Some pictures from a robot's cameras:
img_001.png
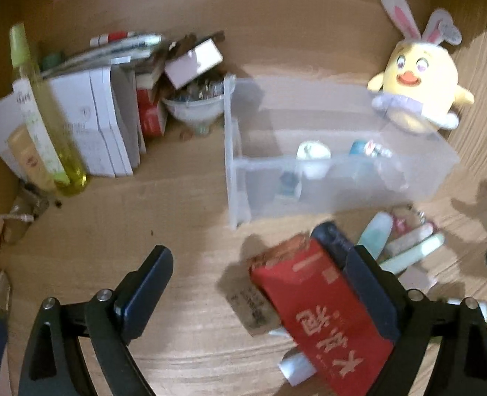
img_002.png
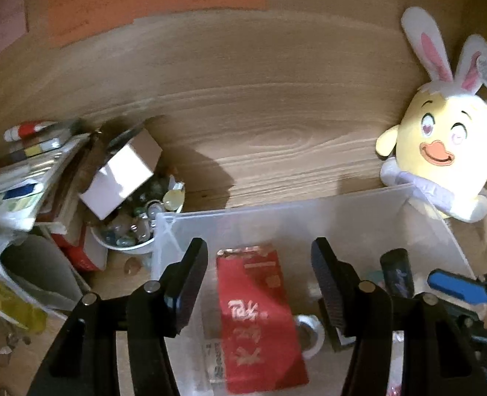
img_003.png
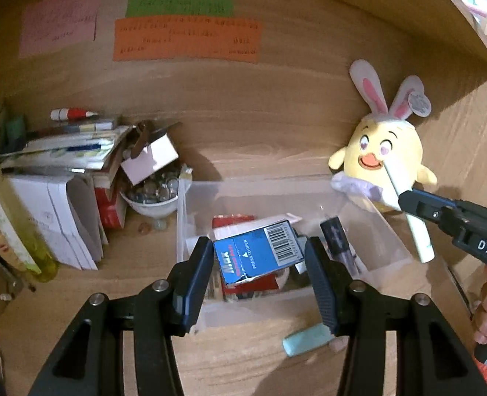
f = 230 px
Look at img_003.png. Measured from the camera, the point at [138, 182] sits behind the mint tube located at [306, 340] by 8 centimetres.
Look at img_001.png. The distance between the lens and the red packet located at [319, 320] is 12 centimetres.
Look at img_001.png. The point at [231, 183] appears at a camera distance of 16 centimetres.
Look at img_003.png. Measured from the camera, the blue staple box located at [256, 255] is 12 centimetres away.
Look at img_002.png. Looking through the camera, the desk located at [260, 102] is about 22 centimetres away.
